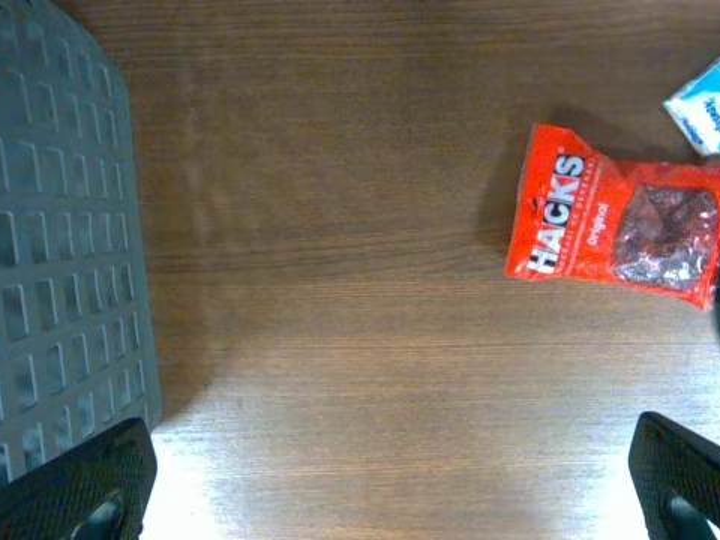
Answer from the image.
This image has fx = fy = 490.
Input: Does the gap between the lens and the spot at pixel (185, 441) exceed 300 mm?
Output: yes
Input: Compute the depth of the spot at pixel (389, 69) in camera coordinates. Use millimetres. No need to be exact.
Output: It's 381 mm away.
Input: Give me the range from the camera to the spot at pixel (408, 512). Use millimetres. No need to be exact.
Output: Maybe 417 mm.
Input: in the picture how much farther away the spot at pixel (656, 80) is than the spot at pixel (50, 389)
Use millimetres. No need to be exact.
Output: 80 mm more distance.
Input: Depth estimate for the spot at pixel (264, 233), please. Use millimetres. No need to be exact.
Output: Somewhere near 405 mm.
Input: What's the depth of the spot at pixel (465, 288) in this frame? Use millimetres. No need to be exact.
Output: 390 mm, roughly.
